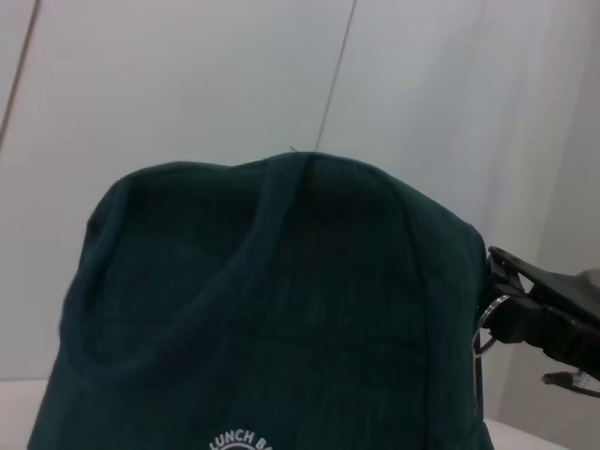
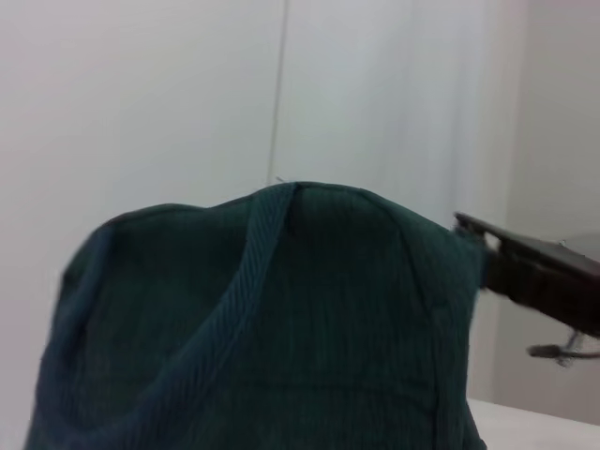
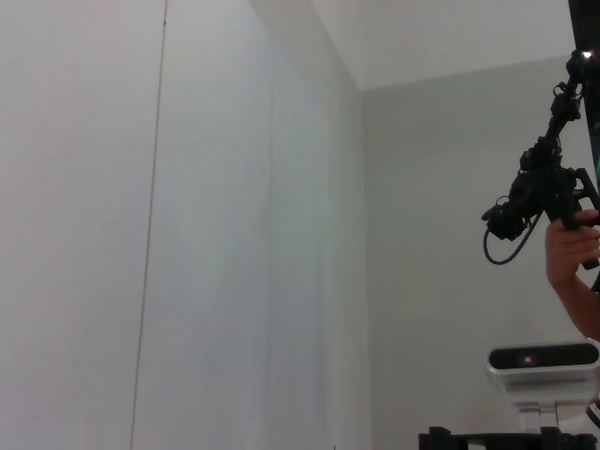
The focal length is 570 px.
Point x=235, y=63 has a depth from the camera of 97 cm.
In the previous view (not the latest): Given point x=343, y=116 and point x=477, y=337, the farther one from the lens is point x=477, y=337.
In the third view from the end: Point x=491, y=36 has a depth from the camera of 106 cm.
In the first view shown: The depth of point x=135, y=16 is 49 cm.
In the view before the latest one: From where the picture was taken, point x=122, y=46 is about 52 cm away.
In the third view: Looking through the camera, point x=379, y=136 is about 182 cm away.
